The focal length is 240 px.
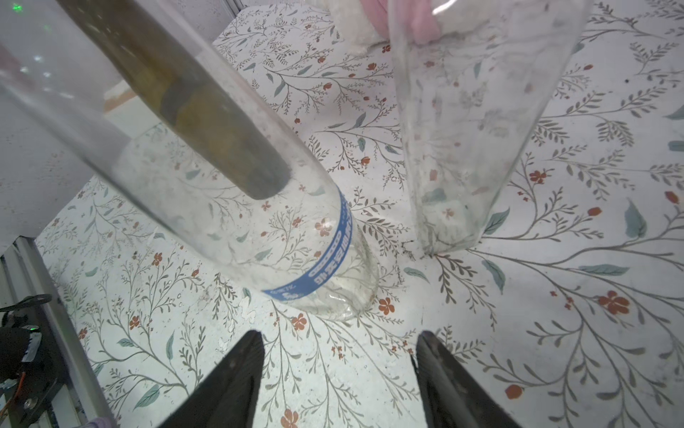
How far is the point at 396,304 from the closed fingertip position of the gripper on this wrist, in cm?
13.9

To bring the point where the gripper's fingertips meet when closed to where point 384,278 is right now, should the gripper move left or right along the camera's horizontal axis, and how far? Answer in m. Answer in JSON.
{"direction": "right", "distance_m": 0.044}

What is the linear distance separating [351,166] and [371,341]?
186 millimetres

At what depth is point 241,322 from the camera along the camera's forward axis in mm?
262

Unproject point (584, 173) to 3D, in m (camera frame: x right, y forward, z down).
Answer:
(0.224, 0.217, -0.030)

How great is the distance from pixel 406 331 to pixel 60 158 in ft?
2.506

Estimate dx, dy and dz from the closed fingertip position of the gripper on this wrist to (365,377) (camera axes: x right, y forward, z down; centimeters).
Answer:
(2.2, 10.9, 8.3)

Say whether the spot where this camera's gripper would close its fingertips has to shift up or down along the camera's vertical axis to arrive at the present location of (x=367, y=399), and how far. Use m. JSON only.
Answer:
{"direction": "down", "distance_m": 0.095}

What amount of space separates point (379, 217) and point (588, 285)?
174mm

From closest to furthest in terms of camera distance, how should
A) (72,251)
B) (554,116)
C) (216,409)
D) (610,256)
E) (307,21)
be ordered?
(216,409)
(610,256)
(554,116)
(72,251)
(307,21)

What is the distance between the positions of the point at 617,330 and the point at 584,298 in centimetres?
2.3

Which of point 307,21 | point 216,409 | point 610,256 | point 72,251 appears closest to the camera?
point 216,409

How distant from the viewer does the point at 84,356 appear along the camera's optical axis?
312 millimetres

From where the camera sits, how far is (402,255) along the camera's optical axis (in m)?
0.238

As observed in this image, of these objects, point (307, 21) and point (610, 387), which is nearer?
point (610, 387)

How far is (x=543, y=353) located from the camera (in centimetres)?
17.5

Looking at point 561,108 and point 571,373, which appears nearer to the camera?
point 571,373

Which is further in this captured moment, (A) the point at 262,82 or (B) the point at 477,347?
(A) the point at 262,82

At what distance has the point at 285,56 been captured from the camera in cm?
47.9

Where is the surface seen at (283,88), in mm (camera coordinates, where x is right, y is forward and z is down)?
(-100, 433, -204)

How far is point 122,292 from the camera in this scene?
1.114 feet

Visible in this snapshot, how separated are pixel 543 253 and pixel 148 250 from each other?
1.596 feet

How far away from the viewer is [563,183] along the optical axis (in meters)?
0.220

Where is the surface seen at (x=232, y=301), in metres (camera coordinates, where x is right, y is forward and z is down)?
(-0.123, 0.277, 0.099)

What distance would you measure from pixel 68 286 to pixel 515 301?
61.2 centimetres

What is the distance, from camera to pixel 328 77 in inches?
15.89

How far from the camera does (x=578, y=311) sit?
0.588ft
